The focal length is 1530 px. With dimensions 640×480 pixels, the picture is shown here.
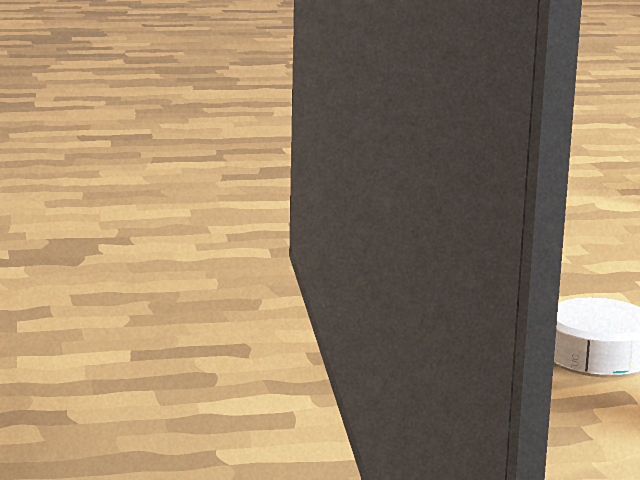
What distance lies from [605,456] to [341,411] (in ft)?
1.081

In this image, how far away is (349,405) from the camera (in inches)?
28.15

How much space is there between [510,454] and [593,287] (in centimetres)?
93.4

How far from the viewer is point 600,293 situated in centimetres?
131.6

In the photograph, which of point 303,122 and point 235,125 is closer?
point 303,122

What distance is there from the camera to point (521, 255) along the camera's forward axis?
15.74 inches

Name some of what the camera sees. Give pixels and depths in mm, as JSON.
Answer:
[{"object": "can", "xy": [598, 337], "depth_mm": 1130}]

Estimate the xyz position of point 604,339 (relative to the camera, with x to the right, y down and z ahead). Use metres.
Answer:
(0.210, 0.074, 1.129)

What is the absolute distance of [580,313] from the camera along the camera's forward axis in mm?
1170

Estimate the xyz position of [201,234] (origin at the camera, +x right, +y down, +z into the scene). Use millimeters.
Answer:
(-112, -5, 1444)

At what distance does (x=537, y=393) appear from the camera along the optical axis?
40.3 centimetres

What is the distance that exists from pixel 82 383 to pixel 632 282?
1.676 feet

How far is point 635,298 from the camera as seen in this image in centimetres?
130.6

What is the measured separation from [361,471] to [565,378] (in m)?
0.483

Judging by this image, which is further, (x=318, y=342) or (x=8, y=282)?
(x=8, y=282)

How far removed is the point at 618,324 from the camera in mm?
1150

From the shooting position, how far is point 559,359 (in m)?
1.152

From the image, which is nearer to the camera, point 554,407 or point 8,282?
point 554,407
